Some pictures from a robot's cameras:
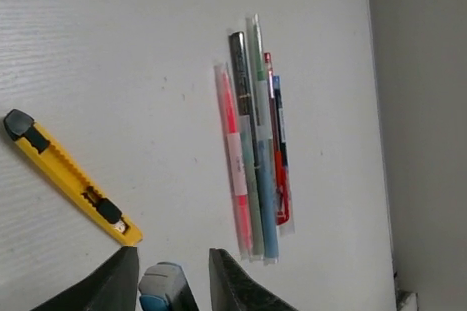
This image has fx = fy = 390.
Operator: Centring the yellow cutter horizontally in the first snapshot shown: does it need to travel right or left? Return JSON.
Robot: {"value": "right"}
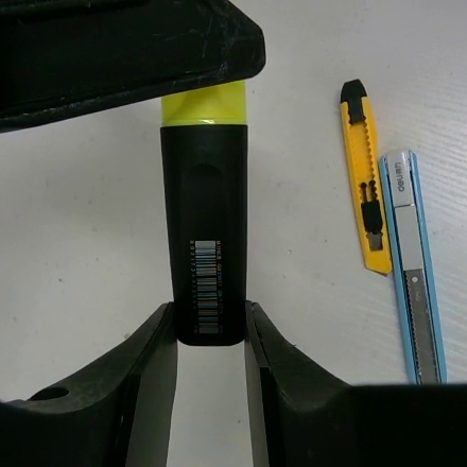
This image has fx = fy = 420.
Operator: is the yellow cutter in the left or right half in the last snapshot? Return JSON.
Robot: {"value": "right"}
